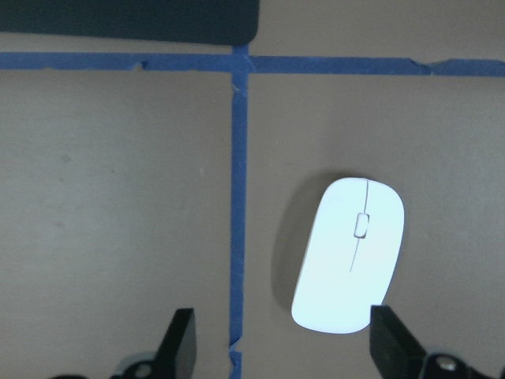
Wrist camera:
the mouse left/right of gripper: right
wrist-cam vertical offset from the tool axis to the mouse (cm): up by 2.4
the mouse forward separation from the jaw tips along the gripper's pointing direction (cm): 7.4
